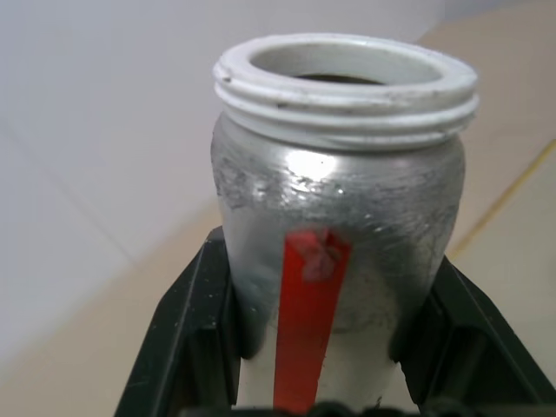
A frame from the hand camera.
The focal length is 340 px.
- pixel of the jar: [340, 218]
